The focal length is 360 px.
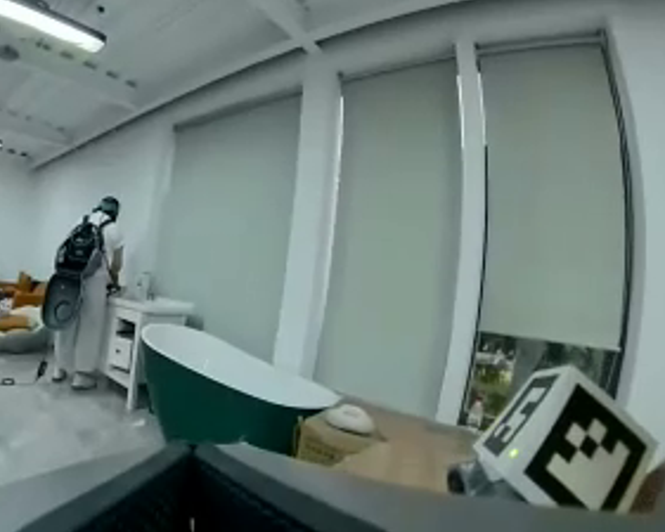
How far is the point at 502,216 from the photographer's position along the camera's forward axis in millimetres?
2025

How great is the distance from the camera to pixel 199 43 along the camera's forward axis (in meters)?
2.466

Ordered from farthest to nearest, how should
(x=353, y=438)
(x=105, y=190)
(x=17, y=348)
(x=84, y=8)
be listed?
(x=105, y=190), (x=17, y=348), (x=84, y=8), (x=353, y=438)

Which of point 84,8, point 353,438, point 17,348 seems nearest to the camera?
point 353,438

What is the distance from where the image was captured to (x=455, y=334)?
6.234 ft

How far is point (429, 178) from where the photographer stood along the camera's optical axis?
2206 mm

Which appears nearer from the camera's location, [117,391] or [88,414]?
[88,414]

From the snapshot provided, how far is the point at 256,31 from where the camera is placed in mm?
2410

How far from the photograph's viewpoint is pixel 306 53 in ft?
8.119

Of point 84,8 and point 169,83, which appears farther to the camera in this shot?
point 169,83

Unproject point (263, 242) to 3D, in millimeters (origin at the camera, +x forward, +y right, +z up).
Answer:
(2649, -495, 178)

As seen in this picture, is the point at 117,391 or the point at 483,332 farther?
the point at 117,391

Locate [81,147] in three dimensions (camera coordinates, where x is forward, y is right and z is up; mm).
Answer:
(3746, -3137, 1639)

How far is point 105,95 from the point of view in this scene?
2.700 m

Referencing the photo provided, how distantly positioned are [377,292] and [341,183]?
74.4 cm

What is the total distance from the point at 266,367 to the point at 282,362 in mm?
111

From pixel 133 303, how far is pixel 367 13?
8.210 ft

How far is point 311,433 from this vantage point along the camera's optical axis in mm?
1343

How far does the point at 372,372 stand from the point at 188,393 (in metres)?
1.109

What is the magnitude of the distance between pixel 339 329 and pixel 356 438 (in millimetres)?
1024

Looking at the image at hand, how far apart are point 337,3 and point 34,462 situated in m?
3.188

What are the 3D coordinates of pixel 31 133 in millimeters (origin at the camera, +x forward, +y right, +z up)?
(3280, -3633, 1803)

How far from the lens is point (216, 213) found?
9.421 ft
